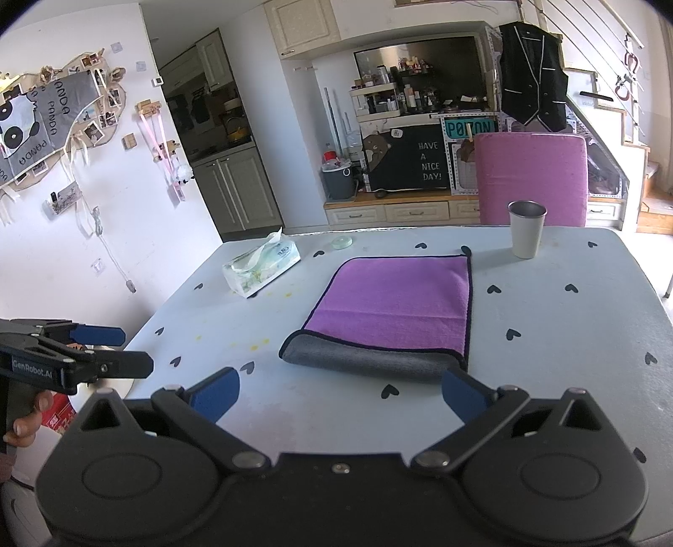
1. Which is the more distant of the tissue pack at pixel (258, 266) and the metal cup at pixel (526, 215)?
The tissue pack, it's more distant.
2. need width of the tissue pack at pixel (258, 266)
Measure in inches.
Looks like 3.6in.
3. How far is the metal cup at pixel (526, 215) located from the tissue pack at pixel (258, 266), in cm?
It's about 61.1cm.
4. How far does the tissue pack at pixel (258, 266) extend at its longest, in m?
Looks like 0.192m.
